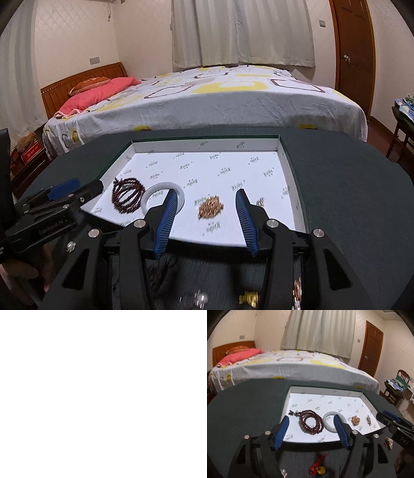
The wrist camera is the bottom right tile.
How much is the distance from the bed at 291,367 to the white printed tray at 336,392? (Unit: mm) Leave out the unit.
315
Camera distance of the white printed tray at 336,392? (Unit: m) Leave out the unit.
0.317
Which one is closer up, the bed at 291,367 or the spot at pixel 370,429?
spot at pixel 370,429
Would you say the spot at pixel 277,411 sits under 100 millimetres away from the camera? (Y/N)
N
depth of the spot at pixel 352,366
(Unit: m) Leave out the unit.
1.856
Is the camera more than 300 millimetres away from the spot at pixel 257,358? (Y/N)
Y
